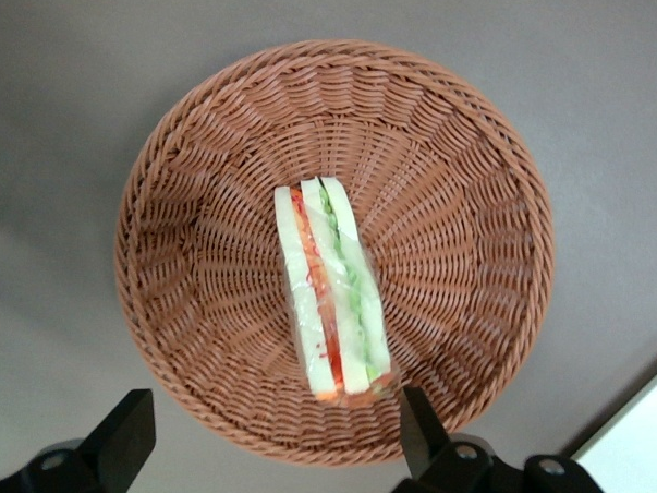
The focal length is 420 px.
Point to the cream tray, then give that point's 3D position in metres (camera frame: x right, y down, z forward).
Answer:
(644,451), at (0.276, 0.179, 0.364)

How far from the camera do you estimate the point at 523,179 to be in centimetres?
26.2

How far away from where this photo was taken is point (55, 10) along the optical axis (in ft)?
0.972

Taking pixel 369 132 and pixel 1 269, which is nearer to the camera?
pixel 369 132

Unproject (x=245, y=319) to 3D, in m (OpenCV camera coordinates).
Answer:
(-0.065, 0.057, 0.329)

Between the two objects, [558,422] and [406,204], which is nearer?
[406,204]

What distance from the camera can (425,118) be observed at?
11.02 inches

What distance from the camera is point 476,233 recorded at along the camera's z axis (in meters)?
0.315

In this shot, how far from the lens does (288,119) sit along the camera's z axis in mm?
297

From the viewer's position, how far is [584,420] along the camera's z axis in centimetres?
36.4

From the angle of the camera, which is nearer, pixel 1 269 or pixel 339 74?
pixel 339 74

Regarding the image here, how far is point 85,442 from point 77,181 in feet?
0.877

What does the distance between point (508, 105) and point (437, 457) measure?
27.2 centimetres

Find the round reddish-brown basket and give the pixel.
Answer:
(197, 260)

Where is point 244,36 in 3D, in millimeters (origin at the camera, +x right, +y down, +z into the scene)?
(-59, -147, 297)

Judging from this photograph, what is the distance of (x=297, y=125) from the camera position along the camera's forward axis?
29.9 centimetres

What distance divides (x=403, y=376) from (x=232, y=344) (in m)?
0.141

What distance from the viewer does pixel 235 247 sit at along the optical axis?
317 mm

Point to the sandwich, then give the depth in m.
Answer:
(330, 298), 0.236 m

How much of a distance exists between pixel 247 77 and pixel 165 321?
177 millimetres
